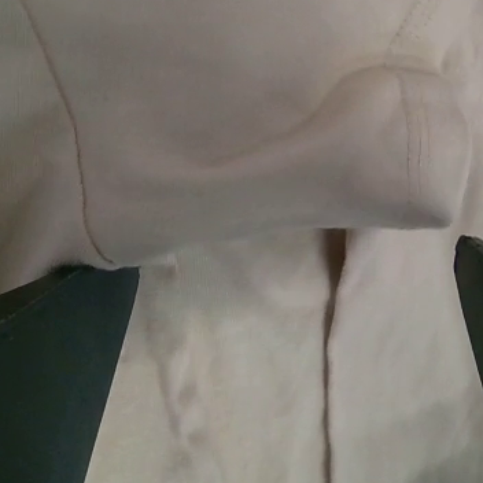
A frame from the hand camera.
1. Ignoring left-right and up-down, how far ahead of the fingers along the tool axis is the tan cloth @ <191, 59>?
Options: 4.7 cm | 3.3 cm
3.3 cm
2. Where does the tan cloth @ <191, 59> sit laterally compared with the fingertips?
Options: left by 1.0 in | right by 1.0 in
left by 1.0 in
